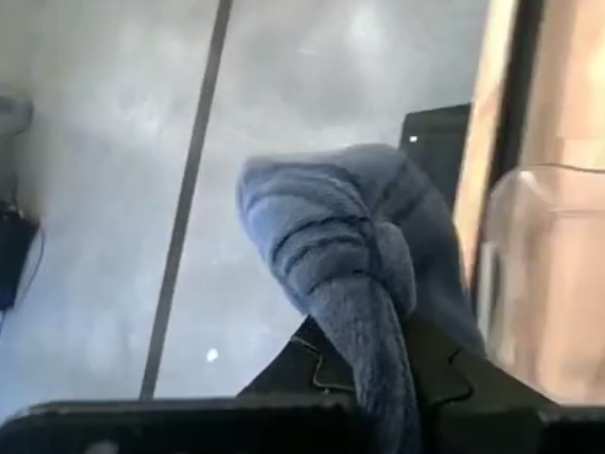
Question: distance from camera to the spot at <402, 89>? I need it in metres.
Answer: 1.35 metres

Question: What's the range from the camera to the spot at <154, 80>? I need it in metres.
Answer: 1.99 metres

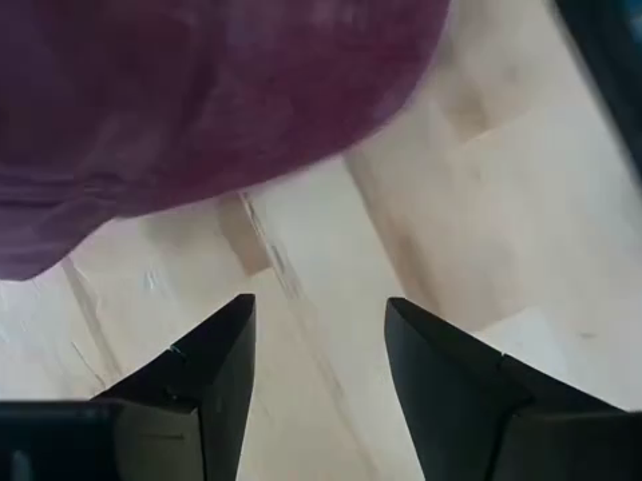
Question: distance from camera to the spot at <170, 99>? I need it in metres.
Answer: 0.14 metres

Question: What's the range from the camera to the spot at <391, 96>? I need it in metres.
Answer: 0.17 metres

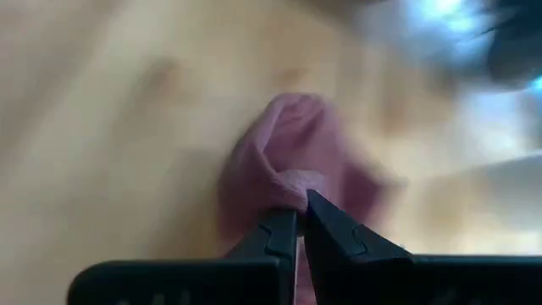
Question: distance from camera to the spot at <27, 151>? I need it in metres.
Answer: 0.17 metres

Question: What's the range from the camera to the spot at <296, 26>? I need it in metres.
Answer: 0.31 metres

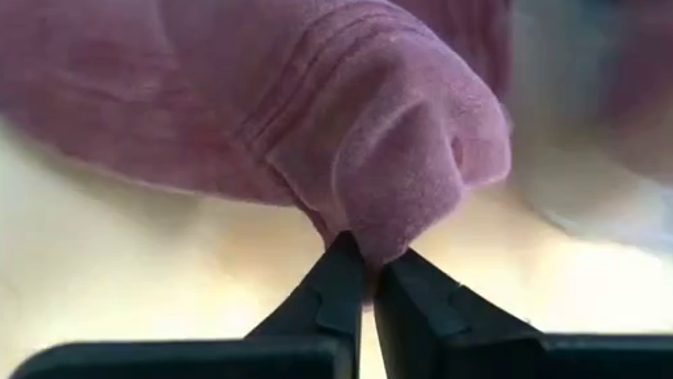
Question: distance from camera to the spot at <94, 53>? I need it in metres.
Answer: 0.14 metres

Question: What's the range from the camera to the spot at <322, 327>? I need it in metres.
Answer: 0.06 metres

